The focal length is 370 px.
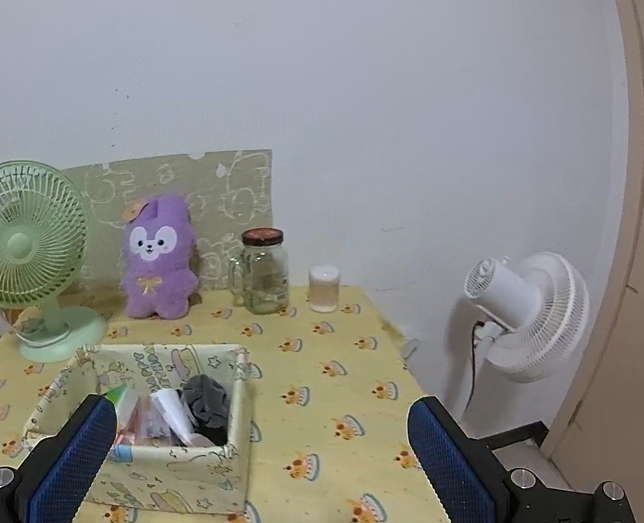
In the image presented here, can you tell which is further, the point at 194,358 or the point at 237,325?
the point at 237,325

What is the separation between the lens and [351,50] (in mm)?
636

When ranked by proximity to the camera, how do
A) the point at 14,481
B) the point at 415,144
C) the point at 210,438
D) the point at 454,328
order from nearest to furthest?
the point at 14,481 → the point at 210,438 → the point at 415,144 → the point at 454,328

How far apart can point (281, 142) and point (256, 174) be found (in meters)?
0.077

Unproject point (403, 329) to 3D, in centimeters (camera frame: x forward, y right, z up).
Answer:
(86.4, 19.7, -15.9)

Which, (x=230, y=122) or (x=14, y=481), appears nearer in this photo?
(x=14, y=481)

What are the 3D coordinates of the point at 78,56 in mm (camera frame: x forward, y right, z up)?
(515, -440, 414)

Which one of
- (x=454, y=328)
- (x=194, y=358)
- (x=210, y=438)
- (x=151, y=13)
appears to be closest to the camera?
(x=210, y=438)

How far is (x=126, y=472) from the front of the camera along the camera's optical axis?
0.233 meters

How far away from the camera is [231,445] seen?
0.243 metres

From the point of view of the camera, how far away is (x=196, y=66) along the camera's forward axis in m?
0.586

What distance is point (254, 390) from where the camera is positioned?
448 mm

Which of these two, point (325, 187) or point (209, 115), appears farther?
point (325, 187)

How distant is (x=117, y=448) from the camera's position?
22.2cm

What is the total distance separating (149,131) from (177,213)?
16.9 cm

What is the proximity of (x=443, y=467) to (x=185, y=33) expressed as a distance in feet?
2.388

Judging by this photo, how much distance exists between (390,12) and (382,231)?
1.533ft

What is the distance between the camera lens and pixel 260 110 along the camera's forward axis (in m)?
0.640

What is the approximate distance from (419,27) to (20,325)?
3.287 ft

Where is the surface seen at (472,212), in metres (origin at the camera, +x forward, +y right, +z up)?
(0.802, 0.348, 0.118)

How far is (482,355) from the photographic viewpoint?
74.3 cm

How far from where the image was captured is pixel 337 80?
0.651 meters

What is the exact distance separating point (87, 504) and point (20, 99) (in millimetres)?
735
